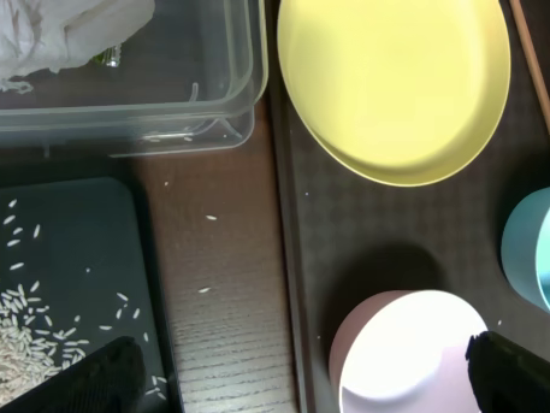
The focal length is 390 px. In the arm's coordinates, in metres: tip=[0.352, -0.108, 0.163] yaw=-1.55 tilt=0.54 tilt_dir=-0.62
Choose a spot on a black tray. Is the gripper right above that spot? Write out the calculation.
Black tray: pixel (89, 257)
Going straight down, the gripper lands at: (212, 261)
Gap right in the picture ≈ -0.072 m
Gap up in the picture ≈ 0.005 m
Picture right, in the arm's axes = (cos(yaw), sin(yaw)) = (cos(-1.55), sin(-1.55)) = (0.021, -1.000)
Picture up, in the arm's axes = (-sin(yaw), cos(yaw)) = (1.000, 0.021)
Move = gap right · picture right + gap up · picture up = -0.072 · (0.021, -1.000) + 0.005 · (1.000, 0.021) = (0.003, 0.072) m
Target = tip + move = (0.352, -0.108) + (0.003, 0.072) = (0.355, -0.036) m
Distance to move = √(0.003² + 0.072²) = 0.072 m
Lined up (within 0.02 m)? 0.072 ≥ 0.02, so no
